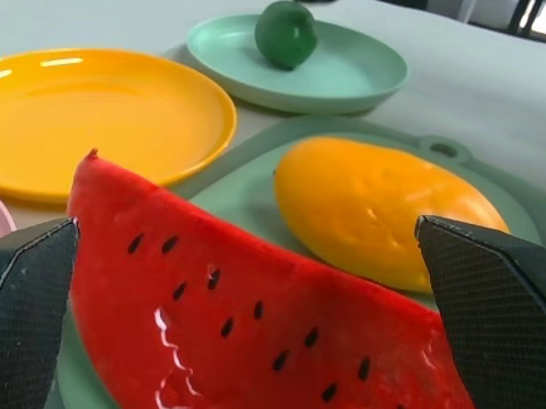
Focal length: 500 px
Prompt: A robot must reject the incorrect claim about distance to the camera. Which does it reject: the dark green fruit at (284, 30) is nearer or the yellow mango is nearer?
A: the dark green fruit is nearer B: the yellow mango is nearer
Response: A

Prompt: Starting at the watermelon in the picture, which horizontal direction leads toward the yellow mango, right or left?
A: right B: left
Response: A

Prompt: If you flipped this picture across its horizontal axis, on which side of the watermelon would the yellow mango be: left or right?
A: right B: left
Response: A

